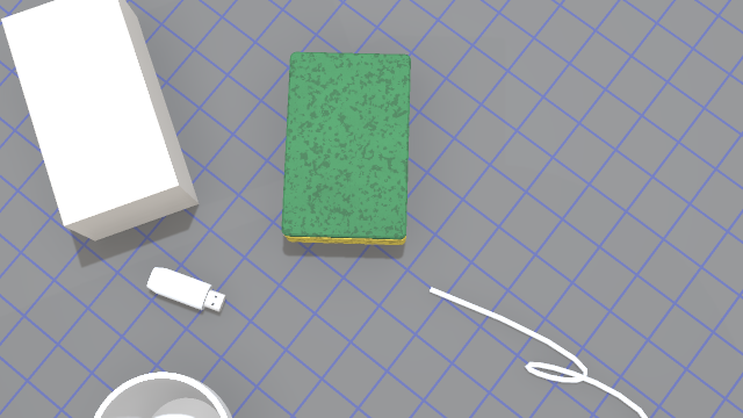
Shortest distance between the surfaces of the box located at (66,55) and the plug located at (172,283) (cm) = 3
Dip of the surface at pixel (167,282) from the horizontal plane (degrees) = 0
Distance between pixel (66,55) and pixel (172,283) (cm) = 14
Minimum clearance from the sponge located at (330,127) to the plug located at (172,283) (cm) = 5
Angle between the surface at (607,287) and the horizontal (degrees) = 0
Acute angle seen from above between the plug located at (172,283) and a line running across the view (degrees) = 20
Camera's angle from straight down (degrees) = 11
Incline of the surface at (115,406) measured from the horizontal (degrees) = 85
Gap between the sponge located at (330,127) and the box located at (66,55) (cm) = 5
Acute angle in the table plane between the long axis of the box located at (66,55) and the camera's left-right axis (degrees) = 70
